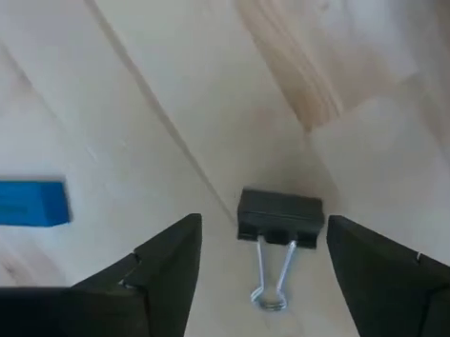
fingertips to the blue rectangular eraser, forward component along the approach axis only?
3 centimeters
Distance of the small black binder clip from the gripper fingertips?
1 centimeter
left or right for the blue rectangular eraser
left
